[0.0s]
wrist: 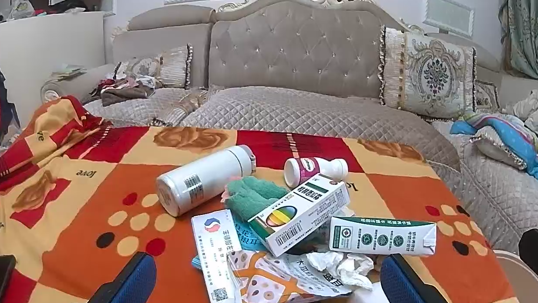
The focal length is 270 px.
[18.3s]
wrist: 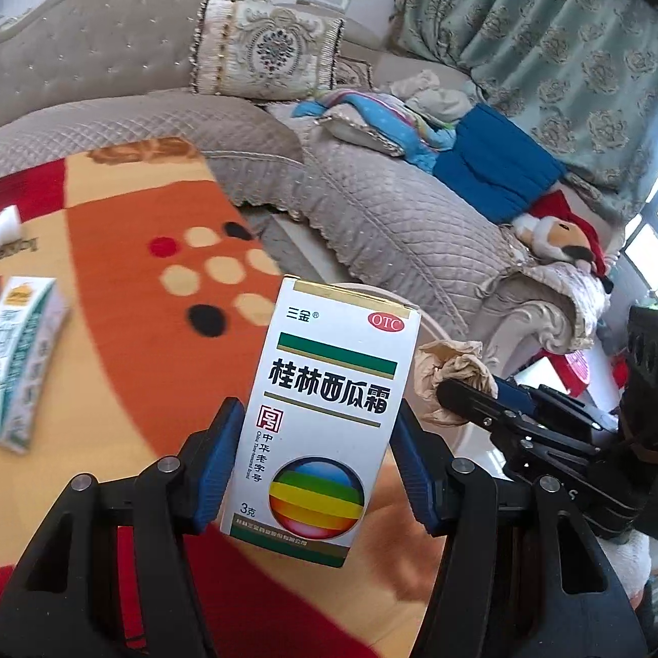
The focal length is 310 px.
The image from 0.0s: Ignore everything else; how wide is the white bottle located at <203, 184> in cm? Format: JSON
{"value_cm": 6.1}
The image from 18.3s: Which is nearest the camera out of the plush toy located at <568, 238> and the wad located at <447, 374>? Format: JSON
{"value": "wad"}
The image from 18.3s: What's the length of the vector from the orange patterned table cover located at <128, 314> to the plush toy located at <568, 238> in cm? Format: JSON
{"value_cm": 109.4}
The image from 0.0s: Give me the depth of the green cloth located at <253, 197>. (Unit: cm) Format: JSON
{"value_cm": 32.4}
